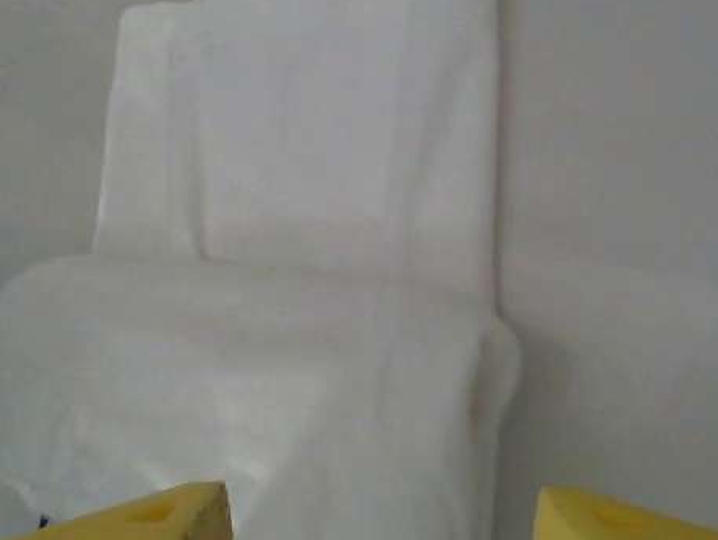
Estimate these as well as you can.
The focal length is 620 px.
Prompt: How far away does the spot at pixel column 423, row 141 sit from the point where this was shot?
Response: 226 mm.

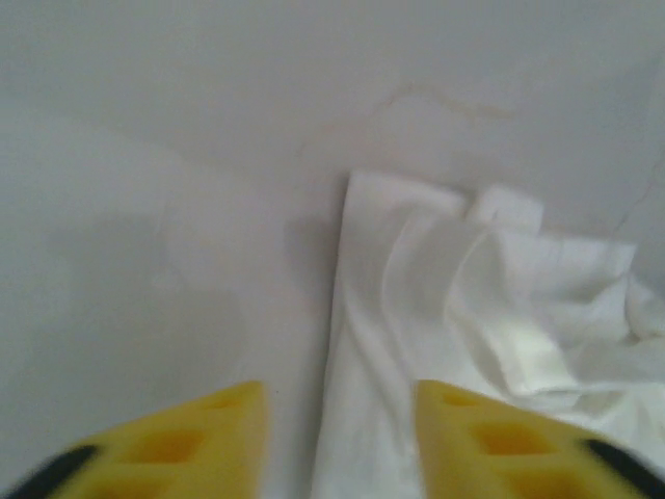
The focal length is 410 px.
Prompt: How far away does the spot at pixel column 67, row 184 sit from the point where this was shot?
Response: 126 mm.

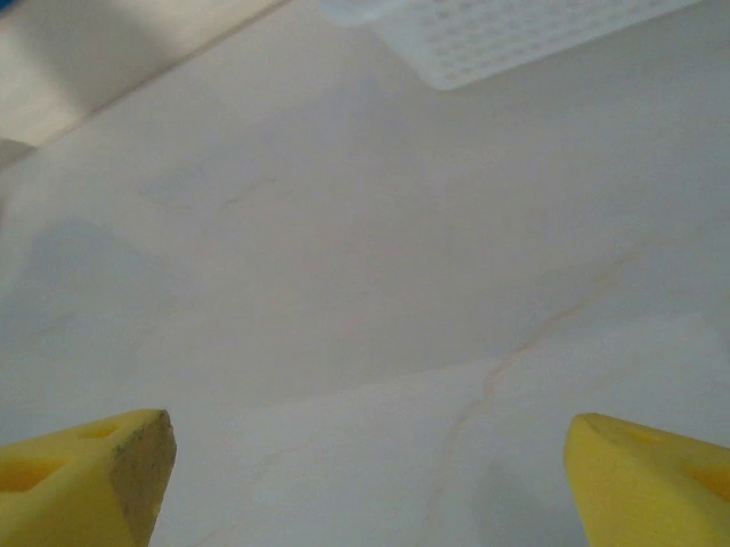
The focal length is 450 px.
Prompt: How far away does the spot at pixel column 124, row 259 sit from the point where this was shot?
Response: 409 mm.

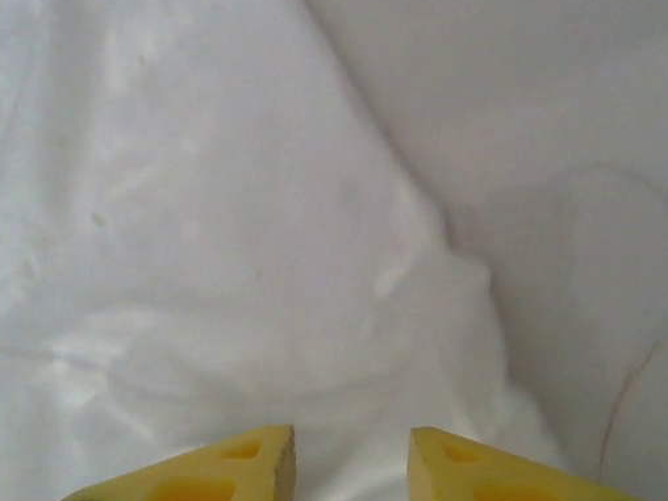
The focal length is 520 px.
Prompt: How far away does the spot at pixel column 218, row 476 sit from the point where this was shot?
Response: 72 mm.

